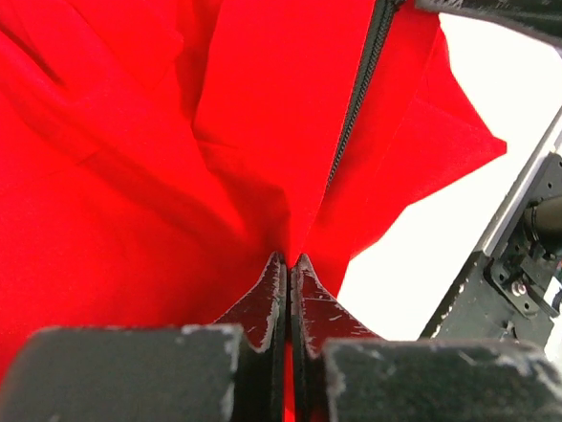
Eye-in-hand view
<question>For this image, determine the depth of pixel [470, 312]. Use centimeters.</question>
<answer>33.7</answer>
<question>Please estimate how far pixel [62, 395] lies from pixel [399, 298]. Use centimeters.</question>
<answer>31.3</answer>
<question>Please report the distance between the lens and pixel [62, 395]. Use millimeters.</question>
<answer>31</answer>
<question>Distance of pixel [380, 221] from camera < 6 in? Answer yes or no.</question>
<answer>No</answer>
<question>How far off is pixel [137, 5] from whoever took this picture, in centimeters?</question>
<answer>17.1</answer>
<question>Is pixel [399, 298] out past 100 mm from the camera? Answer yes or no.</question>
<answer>Yes</answer>
